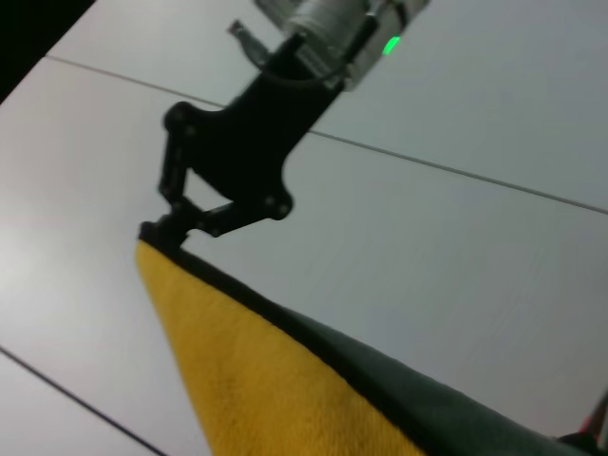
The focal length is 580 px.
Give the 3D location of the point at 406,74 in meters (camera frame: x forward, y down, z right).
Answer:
(0.644, -0.173, 0.120)

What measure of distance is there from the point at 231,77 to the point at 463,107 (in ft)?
0.909

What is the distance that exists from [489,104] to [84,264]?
0.457m

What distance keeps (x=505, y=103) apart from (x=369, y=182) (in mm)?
161

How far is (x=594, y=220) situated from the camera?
51.3cm

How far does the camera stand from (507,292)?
0.502 meters

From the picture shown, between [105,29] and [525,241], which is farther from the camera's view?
[105,29]

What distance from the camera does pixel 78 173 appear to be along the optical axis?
68.5 cm

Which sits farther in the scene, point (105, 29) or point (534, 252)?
point (105, 29)

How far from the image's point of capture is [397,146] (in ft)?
1.971

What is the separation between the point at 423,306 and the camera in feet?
1.685

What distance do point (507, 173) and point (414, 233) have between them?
0.348 feet

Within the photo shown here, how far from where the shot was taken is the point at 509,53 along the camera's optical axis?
623 millimetres

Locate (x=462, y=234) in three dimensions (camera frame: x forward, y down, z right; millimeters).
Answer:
(537, 3, 152)

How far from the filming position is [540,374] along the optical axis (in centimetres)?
46.5

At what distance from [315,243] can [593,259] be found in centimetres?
24.5

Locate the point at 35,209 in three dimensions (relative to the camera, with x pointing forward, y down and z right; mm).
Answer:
(674, -24, -302)

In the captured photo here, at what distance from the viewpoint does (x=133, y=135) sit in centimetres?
69.6

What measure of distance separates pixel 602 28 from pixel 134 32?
570mm

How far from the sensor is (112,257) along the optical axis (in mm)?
617
